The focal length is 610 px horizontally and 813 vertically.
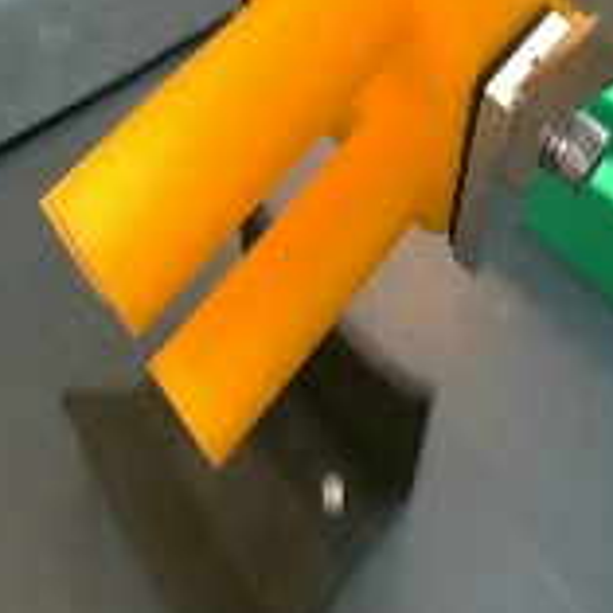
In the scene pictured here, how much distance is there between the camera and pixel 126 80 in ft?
1.391

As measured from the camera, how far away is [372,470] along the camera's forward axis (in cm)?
28.8

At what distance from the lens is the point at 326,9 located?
0.117 meters

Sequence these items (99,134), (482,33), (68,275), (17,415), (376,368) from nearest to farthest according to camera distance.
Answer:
(482,33)
(376,368)
(17,415)
(68,275)
(99,134)

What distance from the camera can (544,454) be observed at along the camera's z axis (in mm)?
299

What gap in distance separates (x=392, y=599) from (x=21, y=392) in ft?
0.644

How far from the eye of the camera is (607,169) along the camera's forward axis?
0.317m

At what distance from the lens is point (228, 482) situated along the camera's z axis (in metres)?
0.287

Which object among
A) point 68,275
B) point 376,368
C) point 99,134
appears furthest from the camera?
point 99,134

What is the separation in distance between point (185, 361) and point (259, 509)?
167 mm

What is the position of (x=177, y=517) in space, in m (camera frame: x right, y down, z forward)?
(-0.054, 0.066, 0.266)

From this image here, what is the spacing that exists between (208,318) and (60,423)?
0.690ft

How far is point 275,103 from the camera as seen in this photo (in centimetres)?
11.6

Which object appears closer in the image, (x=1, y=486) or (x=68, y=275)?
(x=1, y=486)

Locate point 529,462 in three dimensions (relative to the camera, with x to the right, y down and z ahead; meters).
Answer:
(0.109, 0.057, 0.297)

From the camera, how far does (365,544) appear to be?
274 millimetres

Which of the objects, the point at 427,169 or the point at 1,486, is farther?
the point at 1,486

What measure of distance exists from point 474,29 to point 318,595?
19.9 cm

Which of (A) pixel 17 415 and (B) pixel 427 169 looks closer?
(B) pixel 427 169

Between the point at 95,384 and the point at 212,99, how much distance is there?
0.756 ft

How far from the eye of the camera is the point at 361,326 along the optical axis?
33.3cm

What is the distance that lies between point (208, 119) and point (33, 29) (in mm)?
338

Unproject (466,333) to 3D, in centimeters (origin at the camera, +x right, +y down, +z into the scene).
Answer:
(8.8, 1.1, 33.1)
